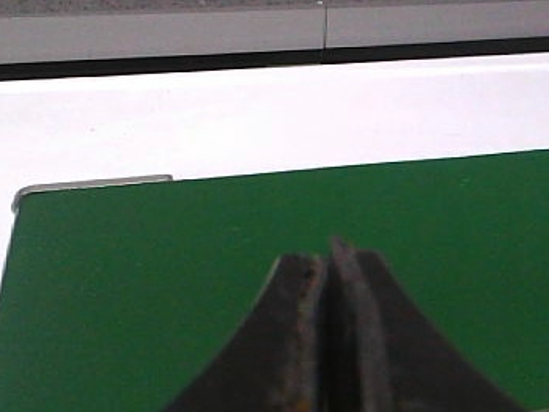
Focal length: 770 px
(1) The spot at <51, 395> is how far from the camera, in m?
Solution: 0.329
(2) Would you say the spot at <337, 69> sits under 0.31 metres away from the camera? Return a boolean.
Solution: False
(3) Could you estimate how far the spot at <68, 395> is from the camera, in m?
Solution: 0.329
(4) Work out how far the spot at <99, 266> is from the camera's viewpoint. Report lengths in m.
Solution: 0.374
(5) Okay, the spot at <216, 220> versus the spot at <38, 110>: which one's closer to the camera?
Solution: spot at <216, 220>
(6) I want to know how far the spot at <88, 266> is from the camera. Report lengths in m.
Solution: 0.375
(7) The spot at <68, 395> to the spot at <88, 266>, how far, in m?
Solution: 0.066
